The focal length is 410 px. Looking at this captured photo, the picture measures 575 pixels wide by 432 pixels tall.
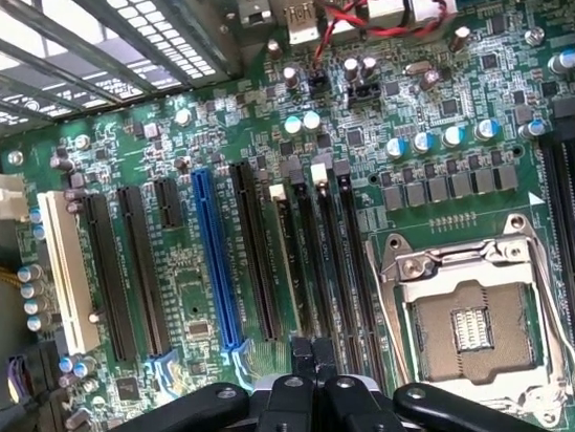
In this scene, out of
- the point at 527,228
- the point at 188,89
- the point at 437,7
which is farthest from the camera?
the point at 188,89

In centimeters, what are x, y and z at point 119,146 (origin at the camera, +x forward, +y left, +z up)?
(21.9, 8.9, 3.7)

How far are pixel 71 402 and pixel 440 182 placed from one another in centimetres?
22.8

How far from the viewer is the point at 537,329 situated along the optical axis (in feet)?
0.628

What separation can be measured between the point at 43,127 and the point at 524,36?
0.809 ft

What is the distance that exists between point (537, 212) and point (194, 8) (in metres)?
0.172

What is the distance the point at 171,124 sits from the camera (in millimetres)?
215

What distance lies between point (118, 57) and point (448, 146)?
0.150 m

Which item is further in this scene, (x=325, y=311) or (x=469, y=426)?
(x=325, y=311)

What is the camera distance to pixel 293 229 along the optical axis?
205mm

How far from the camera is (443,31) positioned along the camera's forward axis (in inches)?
7.45

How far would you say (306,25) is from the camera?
0.190 metres

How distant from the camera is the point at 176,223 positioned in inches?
8.20

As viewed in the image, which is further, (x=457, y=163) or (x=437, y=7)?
(x=457, y=163)

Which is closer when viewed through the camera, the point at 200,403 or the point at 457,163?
the point at 200,403

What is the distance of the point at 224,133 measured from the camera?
211 millimetres

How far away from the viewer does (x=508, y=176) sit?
7.41 inches

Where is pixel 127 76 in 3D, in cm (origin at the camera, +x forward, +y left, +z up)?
(18.4, 7.1, 6.2)

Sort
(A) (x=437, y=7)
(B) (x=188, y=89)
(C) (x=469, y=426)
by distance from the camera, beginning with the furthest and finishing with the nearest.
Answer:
(B) (x=188, y=89) → (A) (x=437, y=7) → (C) (x=469, y=426)

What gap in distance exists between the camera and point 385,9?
0.174 meters

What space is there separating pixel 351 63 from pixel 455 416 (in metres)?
0.153

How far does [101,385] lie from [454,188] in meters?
0.212

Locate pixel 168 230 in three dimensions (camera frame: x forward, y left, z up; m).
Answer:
(0.212, 0.062, -0.007)
